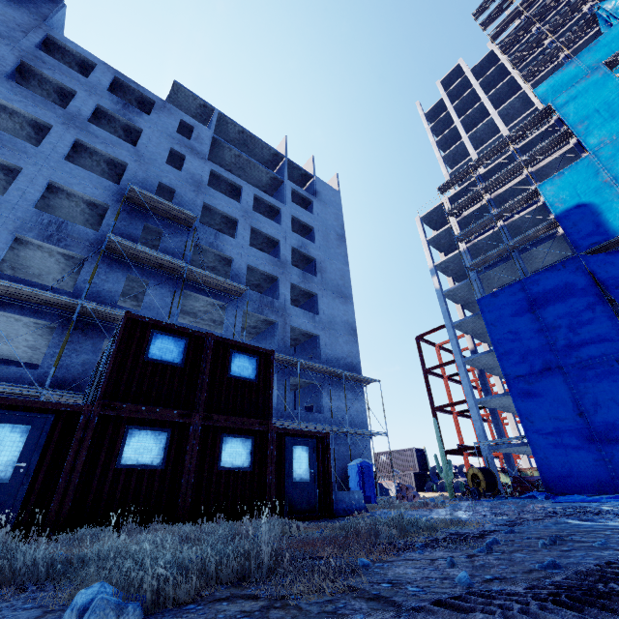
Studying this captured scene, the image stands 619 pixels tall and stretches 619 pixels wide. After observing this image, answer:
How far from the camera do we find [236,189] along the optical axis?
27578mm

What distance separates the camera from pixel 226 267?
2438cm

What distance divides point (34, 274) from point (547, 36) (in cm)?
5835

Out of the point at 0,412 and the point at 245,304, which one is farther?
the point at 245,304

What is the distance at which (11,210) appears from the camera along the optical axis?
49.2 feet

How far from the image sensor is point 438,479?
36.2 meters

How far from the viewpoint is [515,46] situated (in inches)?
1646

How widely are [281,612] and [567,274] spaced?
3018 centimetres

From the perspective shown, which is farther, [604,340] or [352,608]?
[604,340]

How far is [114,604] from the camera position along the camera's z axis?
6.53 feet

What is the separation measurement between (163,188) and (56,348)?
45.3 ft

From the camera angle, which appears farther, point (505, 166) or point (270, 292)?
point (505, 166)

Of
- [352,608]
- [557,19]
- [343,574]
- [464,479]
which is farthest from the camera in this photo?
[557,19]

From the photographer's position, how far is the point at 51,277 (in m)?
18.4

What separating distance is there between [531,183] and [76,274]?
38.7 metres

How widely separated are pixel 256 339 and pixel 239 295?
5.93m

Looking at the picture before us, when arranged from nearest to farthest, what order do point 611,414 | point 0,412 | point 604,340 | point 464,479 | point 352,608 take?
point 352,608 → point 0,412 → point 611,414 → point 604,340 → point 464,479

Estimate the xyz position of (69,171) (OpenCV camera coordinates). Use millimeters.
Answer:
(-13699, -7856, 17641)

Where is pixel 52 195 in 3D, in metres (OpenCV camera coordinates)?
(-15.14, -6.70, 18.25)

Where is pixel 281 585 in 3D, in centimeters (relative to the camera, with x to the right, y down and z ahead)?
(-24, 243, 273)

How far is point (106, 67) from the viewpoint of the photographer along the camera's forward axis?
22766 millimetres

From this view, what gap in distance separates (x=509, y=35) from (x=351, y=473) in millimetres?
56330

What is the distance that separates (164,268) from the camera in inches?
715
